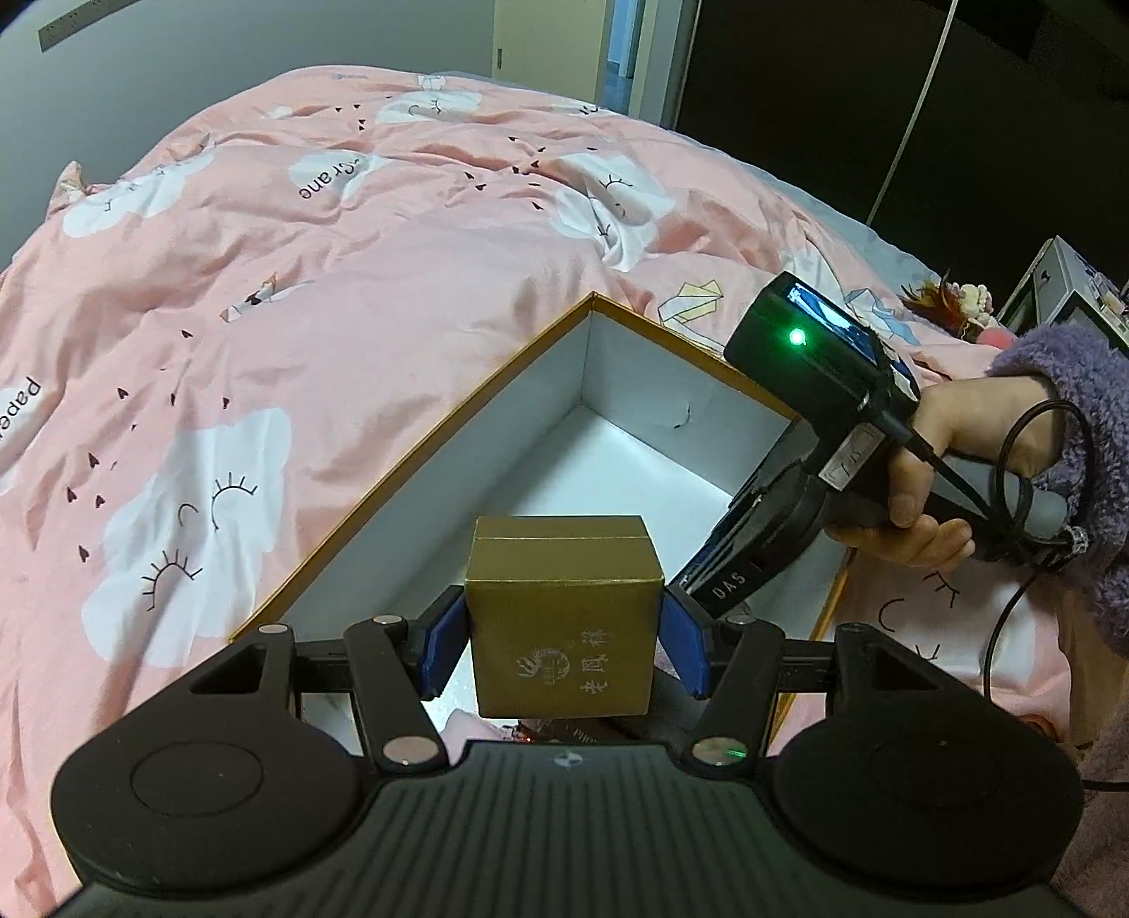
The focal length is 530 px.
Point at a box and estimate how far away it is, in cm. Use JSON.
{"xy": [562, 594], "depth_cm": 13.0}
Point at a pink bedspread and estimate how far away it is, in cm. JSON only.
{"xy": [233, 330], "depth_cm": 41.3}
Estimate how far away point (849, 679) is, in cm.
7.1
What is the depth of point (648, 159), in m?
0.533
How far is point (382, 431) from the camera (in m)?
0.353
